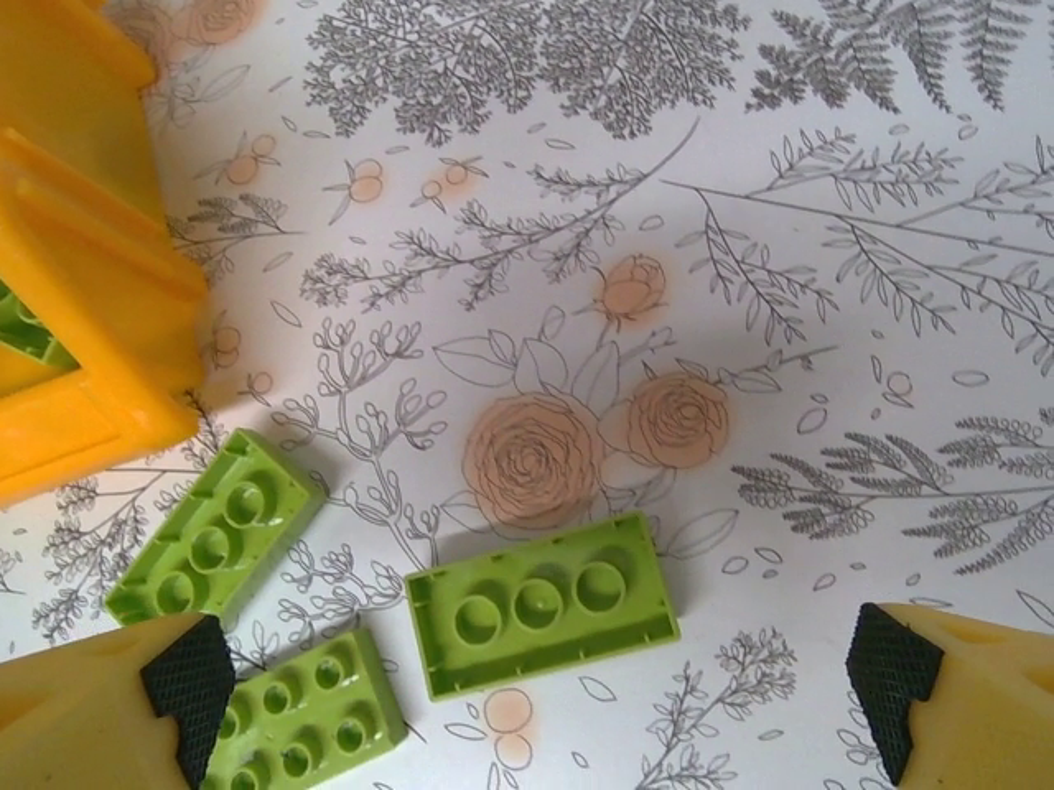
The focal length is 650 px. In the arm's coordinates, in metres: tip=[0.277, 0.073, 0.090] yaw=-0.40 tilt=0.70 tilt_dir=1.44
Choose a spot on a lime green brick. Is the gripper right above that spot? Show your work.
Lime green brick: at (568, 599)
Spot straight below the gripper: (596, 600)
Error right in the picture ~ -0.007 m
Error up in the picture ~ 0.000 m
Picture right, in the arm's axes = (cos(yaw), sin(yaw)) = (cos(-0.40), sin(-0.40)) = (0.921, -0.389)
Picture up, in the arm's axes = (-sin(yaw), cos(yaw)) = (0.389, 0.921)
Move = error right * picture right + error up * picture up = -0.007 * (0.921, -0.389) + 0.000 * (0.389, 0.921) = (-0.006, 0.003) m
Goal = tip + move = (0.277, 0.073) + (-0.006, 0.003) = (0.271, 0.076) m
Length of the move = sqrt((-0.006)**2 + 0.003**2) = 0.007 m
Lined up (within 0.02 m)? 0.007 < 0.02, so yes
